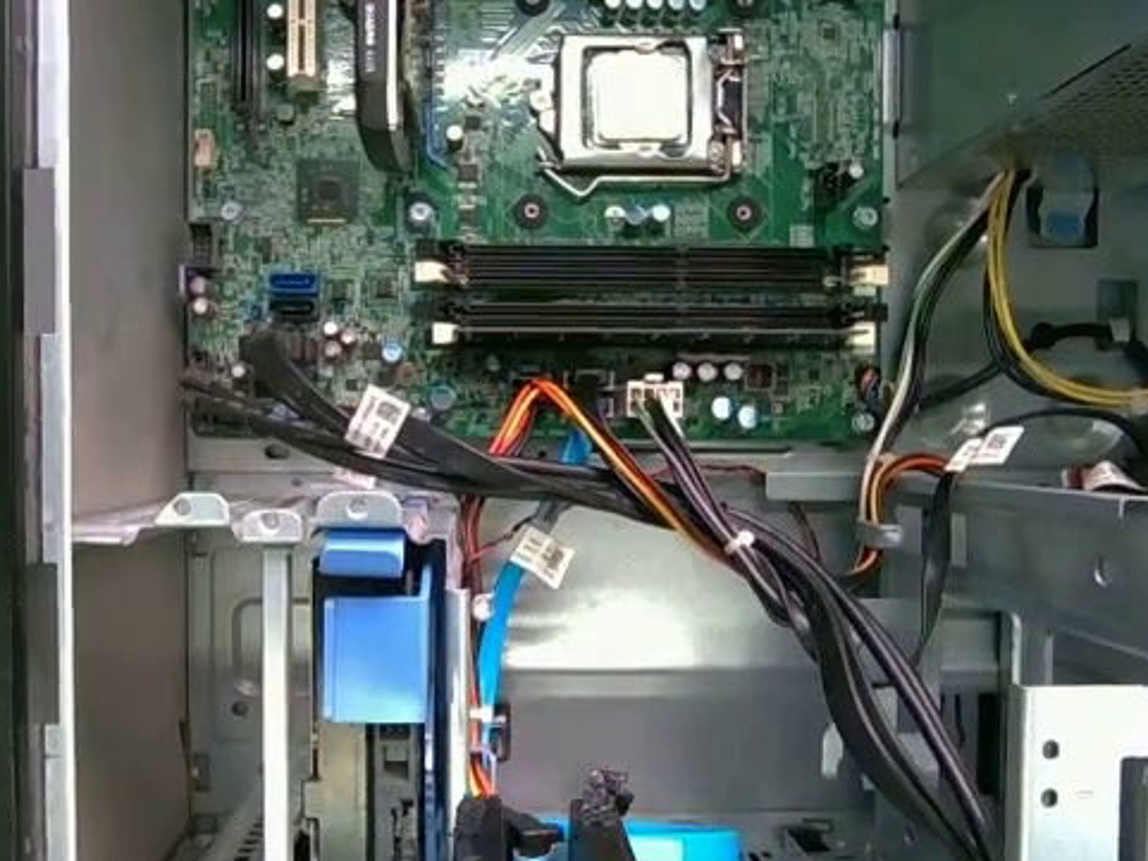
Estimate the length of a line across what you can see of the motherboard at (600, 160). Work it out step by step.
True size ≈ 24.4 cm
Edge pixels: (193, 156), (882, 163)
Size in pixels = √((882 − 193)² + (163 − 156)²) = 689 px
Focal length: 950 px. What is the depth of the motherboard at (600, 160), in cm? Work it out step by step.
Distance from the camera = focal length × true size ÷ size in pixels = 950 × 24.4 ÷ 689 = 33.6 cm
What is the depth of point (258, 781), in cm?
35.1
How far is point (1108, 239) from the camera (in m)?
0.346
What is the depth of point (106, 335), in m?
0.255
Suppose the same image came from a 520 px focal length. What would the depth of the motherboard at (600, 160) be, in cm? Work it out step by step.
Distance from the camera = focal length × true size ÷ size in pixels = 520 × 24.4 ÷ 689 = 18.4 cm
